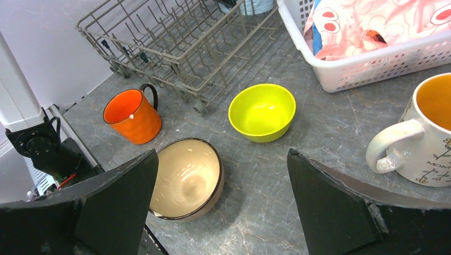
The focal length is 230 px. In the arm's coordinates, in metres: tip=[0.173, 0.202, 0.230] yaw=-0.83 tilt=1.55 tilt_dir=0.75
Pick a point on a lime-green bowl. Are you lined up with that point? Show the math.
Lime-green bowl: pixel (262, 108)
Spot straight below the gripper: (269, 234)
Offset right in the picture ≈ 0.013 m (measured parallel to the ground, though from here the point appears left of the landing spot)
Offset up in the picture ≈ 0.217 m
Picture right, in the arm's axes = (cos(yaw), sin(yaw)) = (cos(-0.83), sin(-0.83)) = (0.675, -0.738)
Picture up, in the arm's axes = (-sin(yaw), cos(yaw)) = (0.738, 0.675)
Move = offset right * picture right + offset up * picture up = 0.013 * (0.675, -0.738) + 0.217 * (0.738, 0.675) = (0.169, 0.137) m
New position = tip + move = (0.173, 0.202) + (0.169, 0.137) = (0.342, 0.339) m
Length of the move = sqrt(0.169^2 + 0.137^2) = 0.218 m
Lined up (within 0.02 m)? 0.218 >= 0.02, so no
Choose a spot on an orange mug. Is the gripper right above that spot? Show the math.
Orange mug: pixel (143, 118)
Spot straight below the gripper: (269, 234)
Offset right in the picture ≈ -0.211 m
Offset up in the picture ≈ 0.209 m
Picture right, in the arm's axes = (cos(yaw), sin(yaw)) = (cos(-0.83), sin(-0.83)) = (0.675, -0.738)
Picture up, in the arm's axes = (-sin(yaw), cos(yaw)) = (0.738, 0.675)
Move = offset right * picture right + offset up * picture up = -0.211 * (0.675, -0.738) + 0.209 * (0.738, 0.675) = (0.012, 0.297) m
New position = tip + move = (0.173, 0.202) + (0.012, 0.297) = (0.185, 0.499) m
Length of the move = sqrt(0.012^2 + 0.297^2) = 0.297 m
Lined up (within 0.02 m)? 0.297 >= 0.02, so no
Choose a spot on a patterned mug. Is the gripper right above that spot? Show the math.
Patterned mug: pixel (414, 141)
Spot straight below the gripper: (269, 234)
Offset right in the picture ≈ 0.178 m
Offset up in the picture ≈ 0.065 m
Picture right, in the arm's axes = (cos(yaw), sin(yaw)) = (cos(-0.83), sin(-0.83)) = (0.675, -0.738)
Picture up, in the arm's axes = (-sin(yaw), cos(yaw)) = (0.738, 0.675)
Move = offset right * picture right + offset up * picture up = 0.178 * (0.675, -0.738) + 0.065 * (0.738, 0.675) = (0.168, -0.087) m
New position = tip + move = (0.173, 0.202) + (0.168, -0.087) = (0.341, 0.115) m
Length of the move = sqrt(0.168^2 + (-0.087)^2) = 0.189 m
Lined up (within 0.02 m)? 0.189 >= 0.02, so no
